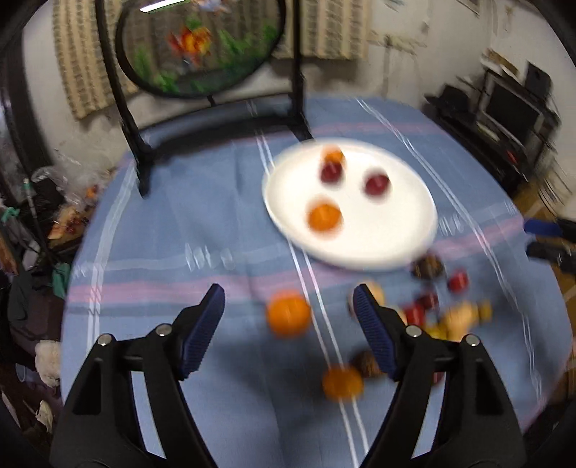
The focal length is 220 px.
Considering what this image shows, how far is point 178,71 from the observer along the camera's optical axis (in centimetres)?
27.7

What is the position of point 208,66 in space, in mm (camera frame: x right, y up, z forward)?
(-139, 283, 292)

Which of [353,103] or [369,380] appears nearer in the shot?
[369,380]

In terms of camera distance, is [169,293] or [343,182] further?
[343,182]

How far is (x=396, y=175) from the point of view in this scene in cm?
34.2

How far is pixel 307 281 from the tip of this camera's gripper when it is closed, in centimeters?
12.2

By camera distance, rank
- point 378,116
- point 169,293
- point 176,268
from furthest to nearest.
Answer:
1. point 378,116
2. point 176,268
3. point 169,293

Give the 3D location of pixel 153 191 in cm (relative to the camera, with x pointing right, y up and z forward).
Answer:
(-25.0, 6.8, 35.5)

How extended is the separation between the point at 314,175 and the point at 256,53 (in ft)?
0.82

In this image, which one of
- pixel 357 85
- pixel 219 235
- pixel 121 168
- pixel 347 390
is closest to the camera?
pixel 347 390

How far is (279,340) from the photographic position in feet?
0.68

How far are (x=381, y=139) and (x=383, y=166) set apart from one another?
0.11m

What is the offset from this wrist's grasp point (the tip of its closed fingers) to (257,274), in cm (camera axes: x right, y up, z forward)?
(-3.6, -2.0, 12.5)

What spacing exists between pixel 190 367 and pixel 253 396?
0.501ft

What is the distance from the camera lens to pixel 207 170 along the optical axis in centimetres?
38.0

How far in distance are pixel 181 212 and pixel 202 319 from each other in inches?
10.85

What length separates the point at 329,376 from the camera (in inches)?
6.47

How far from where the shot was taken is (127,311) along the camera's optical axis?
21.2 centimetres

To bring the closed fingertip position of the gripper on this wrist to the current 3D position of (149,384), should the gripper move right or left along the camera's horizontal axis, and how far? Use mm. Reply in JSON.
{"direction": "left", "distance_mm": 40}

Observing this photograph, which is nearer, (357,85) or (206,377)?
(206,377)

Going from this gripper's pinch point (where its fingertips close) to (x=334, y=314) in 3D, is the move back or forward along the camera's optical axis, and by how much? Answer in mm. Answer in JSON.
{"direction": "forward", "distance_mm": 94}

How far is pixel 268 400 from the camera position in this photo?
0.17m

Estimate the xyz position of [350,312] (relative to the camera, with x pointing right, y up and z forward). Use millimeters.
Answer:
(69, -93, 225)

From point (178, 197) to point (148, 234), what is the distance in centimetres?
8.5

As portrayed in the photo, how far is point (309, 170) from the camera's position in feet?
1.18

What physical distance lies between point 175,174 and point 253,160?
15.6cm

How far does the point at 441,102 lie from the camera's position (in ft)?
2.83
